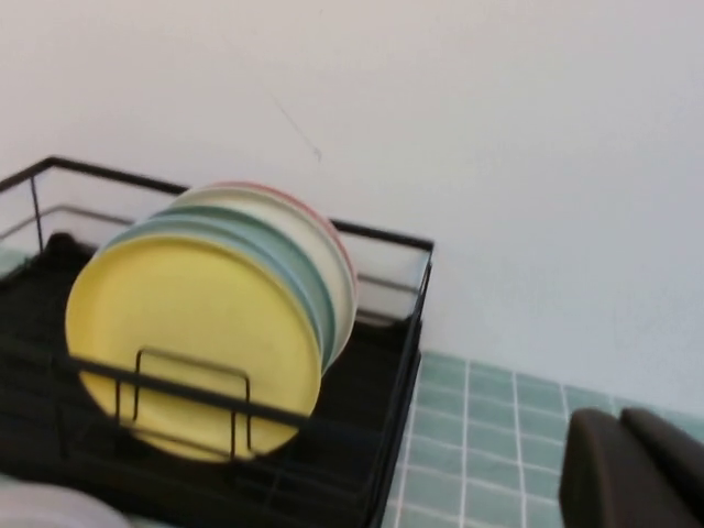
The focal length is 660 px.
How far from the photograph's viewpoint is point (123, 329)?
47.0 centimetres

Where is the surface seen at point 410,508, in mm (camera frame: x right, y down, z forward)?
(50, 177, 498)

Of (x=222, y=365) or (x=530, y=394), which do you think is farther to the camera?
(x=530, y=394)

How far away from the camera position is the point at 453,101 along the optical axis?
1.759 feet

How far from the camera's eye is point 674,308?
0.591 meters

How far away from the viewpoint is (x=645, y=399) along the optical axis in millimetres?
647

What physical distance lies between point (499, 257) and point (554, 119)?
0.133 metres

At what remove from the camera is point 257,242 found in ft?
1.439

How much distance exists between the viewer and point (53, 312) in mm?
623

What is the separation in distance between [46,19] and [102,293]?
26.7 cm

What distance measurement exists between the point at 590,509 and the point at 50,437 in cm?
48.0

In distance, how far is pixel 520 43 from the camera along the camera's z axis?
1.653 ft

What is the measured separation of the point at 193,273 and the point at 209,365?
2.59 inches

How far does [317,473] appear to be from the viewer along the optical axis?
479 mm

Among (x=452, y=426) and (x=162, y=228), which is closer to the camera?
(x=162, y=228)

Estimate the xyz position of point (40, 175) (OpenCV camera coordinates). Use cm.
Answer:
(-30.3, -9.7, 67.0)

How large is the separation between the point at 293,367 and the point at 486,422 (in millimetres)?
225

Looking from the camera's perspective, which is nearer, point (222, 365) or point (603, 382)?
point (222, 365)

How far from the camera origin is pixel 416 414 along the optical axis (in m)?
0.588

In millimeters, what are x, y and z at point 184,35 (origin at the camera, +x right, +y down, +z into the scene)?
(-132, -196, 553)

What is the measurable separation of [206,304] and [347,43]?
0.238m
